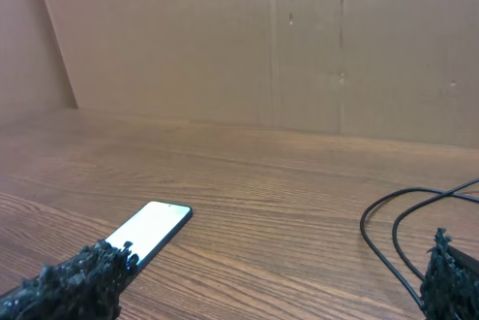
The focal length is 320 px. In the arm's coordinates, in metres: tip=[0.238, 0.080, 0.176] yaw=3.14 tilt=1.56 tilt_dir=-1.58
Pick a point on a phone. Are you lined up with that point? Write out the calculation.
Phone: at (150, 228)
Going straight down, the gripper lands: below the image
Offset right in the image ~ -0.176 m
Offset up in the image ~ 0.246 m
Image right, in the arm's axes = (cos(yaw), sin(yaw)) = (cos(3.14), sin(3.14)) = (-1.000, 0.002)
Image up, in the arm's axes = (-sin(yaw), cos(yaw)) = (-0.002, -1.000)
Move = offset right * image right + offset up * image up = -0.176 * (-1.000, 0.002) + 0.246 * (-0.002, -1.000) = (0.176, -0.246) m
Goal = tip + move = (0.238, 0.080) + (0.176, -0.246) = (0.414, -0.166) m
Distance to move = sqrt(0.176**2 + (-0.246)**2) = 0.302 m
Lined up (within 0.02 m)? 0.302 >= 0.02, so no
